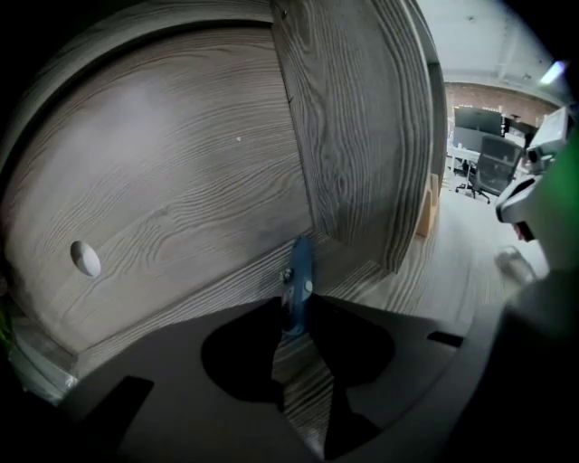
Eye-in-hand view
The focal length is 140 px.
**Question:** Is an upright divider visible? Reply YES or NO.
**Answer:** YES.

